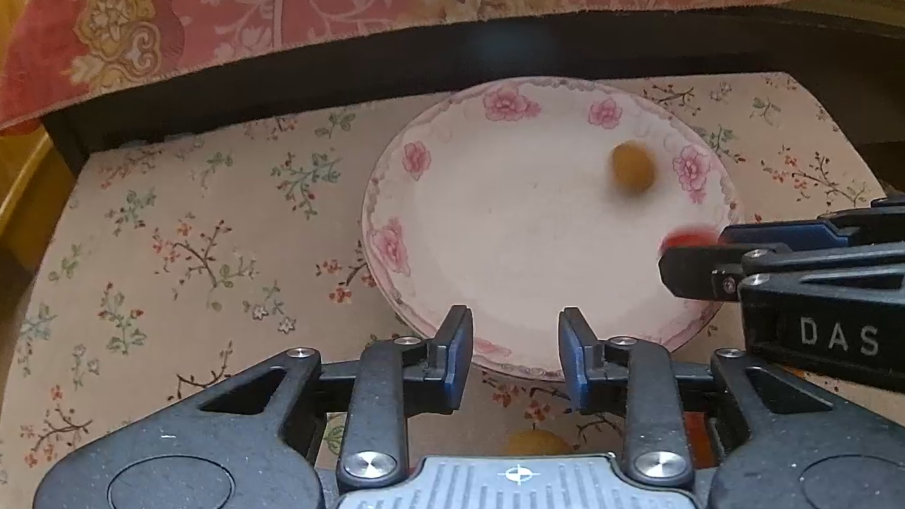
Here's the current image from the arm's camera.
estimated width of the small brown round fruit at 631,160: 24mm
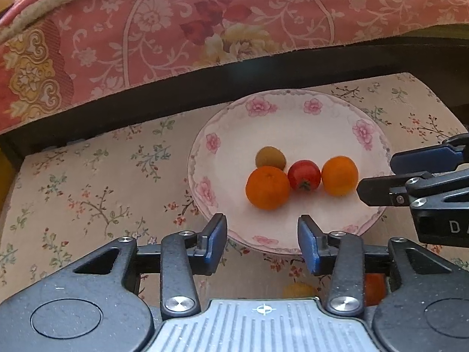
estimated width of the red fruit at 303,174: 28mm
